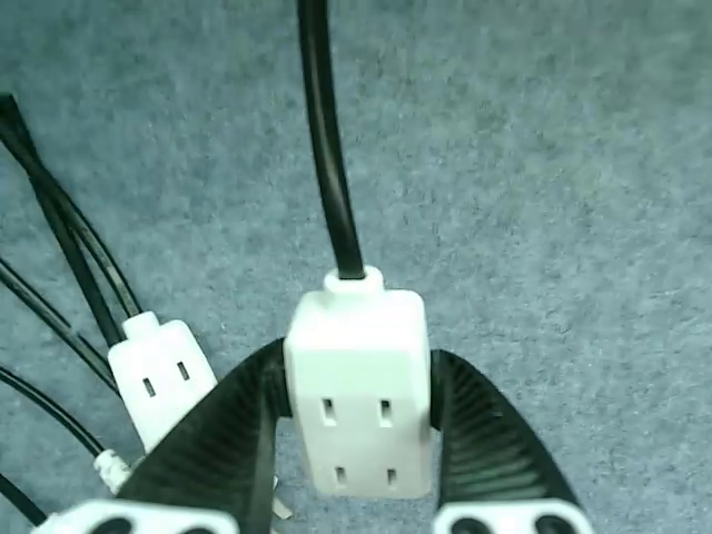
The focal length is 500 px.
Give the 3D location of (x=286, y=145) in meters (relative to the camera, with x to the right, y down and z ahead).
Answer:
(-0.030, -0.044, 0.180)

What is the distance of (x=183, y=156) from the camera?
0.586ft

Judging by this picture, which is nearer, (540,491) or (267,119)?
(540,491)

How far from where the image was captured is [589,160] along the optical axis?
0.19m

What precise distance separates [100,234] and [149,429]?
72mm

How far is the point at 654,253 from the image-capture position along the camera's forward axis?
0.659ft

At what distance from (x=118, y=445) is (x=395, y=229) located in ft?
0.46

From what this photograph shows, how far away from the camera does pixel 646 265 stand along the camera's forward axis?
202 millimetres

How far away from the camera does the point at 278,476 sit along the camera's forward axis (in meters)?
0.21

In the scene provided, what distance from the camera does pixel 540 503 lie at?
7.8 centimetres

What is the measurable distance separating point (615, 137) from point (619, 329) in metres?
0.08

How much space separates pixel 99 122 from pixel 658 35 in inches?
7.86

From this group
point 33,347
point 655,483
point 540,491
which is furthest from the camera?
point 655,483

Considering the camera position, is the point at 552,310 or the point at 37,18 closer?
the point at 37,18

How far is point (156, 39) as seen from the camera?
0.554 feet

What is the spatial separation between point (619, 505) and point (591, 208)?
0.14 m

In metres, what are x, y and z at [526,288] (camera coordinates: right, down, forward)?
(0.062, 0.008, 0.200)

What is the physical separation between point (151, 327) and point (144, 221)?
0.126 feet

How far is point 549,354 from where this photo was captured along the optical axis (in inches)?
8.19

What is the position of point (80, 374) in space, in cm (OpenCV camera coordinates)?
(-11.2, 4.1, 19.5)

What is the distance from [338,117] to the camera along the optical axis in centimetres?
17.9

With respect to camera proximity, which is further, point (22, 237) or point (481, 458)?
point (22, 237)

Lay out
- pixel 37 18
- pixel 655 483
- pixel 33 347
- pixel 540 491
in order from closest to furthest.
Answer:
pixel 540 491 → pixel 37 18 → pixel 33 347 → pixel 655 483
